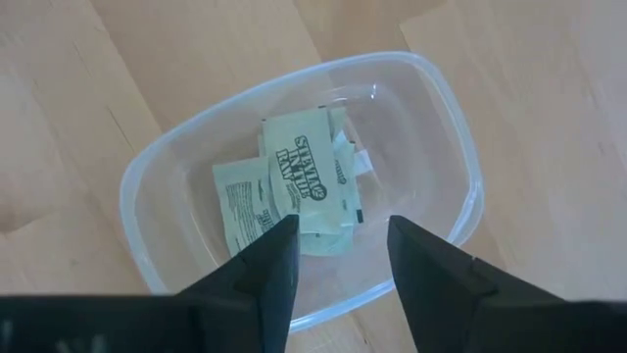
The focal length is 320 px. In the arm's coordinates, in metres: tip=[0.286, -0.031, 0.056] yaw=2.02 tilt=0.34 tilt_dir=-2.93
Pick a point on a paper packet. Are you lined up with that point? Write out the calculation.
Paper packet: pixel (251, 216)
Going straight down, the gripper lands at: (328, 213)
Error right in the picture ≈ -0.038 m
Error up in the picture ≈ -0.004 m
Picture right, in the arm's axes = (cos(yaw), sin(yaw)) = (cos(2.02), sin(2.02)) = (-0.434, 0.901)
Picture up, in the arm's axes = (-sin(yaw), cos(yaw)) = (-0.901, -0.434)
Move = error right × picture right + error up × picture up = -0.038 × (-0.434, 0.901) + (-0.004) × (-0.901, -0.434) = (0.020, -0.033) m
Goal = tip + move = (0.286, -0.031) + (0.020, -0.033) = (0.306, -0.064) m
Length of the move = √(0.020² + (-0.033)²) = 0.039 m
Lined up (within 0.02 m)? 0.039 ≥ 0.02, so no
